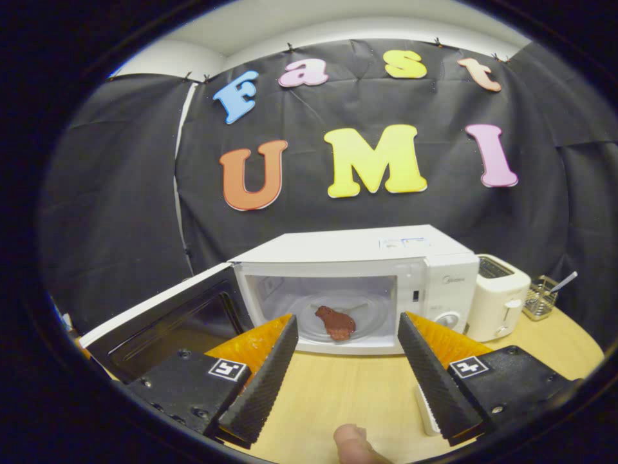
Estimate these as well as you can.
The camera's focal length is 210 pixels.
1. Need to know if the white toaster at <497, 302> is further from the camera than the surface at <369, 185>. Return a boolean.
false
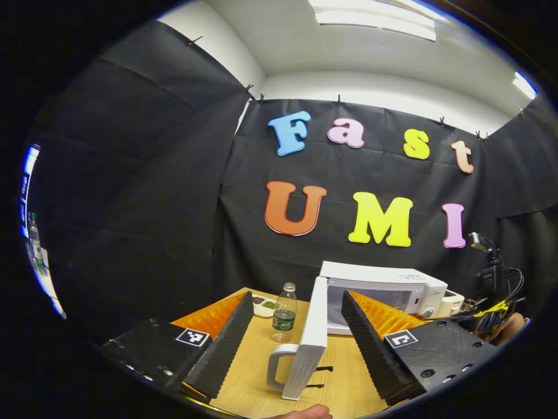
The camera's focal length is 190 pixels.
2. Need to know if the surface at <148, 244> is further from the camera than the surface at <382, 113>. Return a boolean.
false
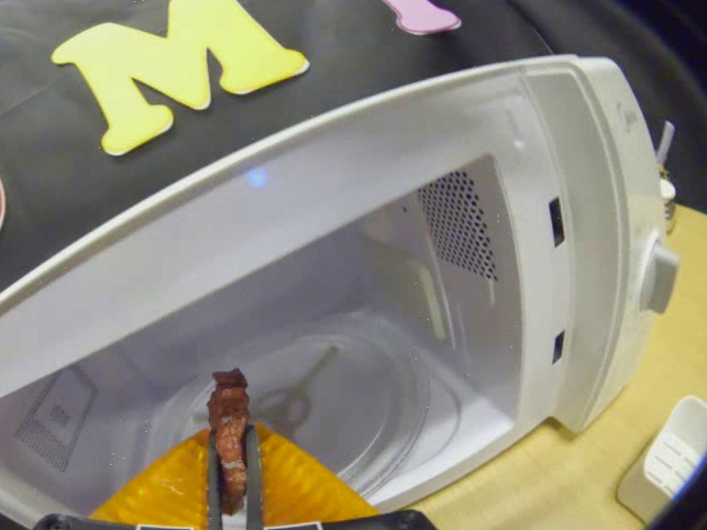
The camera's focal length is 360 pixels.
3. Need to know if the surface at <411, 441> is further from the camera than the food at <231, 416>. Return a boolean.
true
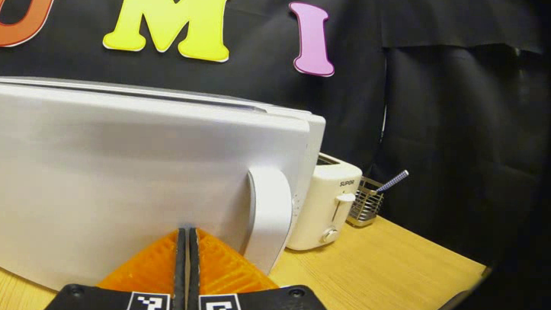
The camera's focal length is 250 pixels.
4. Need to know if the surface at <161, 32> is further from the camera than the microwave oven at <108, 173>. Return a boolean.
true
